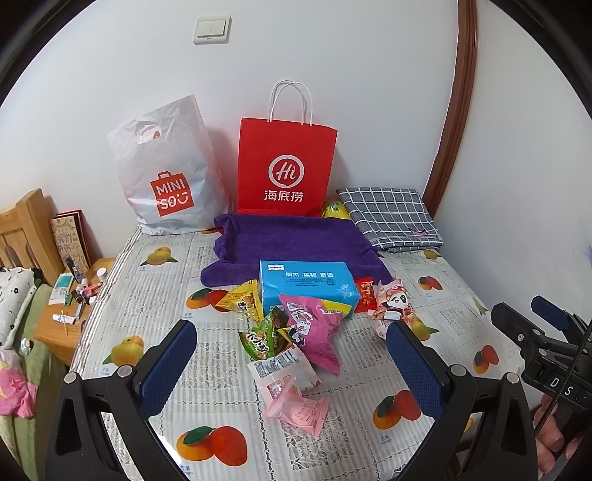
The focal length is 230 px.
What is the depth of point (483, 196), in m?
0.53
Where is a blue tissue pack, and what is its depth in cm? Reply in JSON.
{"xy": [329, 281], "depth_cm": 35.9}
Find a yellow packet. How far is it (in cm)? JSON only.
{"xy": [243, 298], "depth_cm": 32.7}
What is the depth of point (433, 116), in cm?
56.0
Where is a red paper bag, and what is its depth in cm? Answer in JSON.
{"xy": [284, 159], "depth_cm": 49.2}
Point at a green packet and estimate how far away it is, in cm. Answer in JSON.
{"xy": [262, 343], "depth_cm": 28.9}
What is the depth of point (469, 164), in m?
0.56
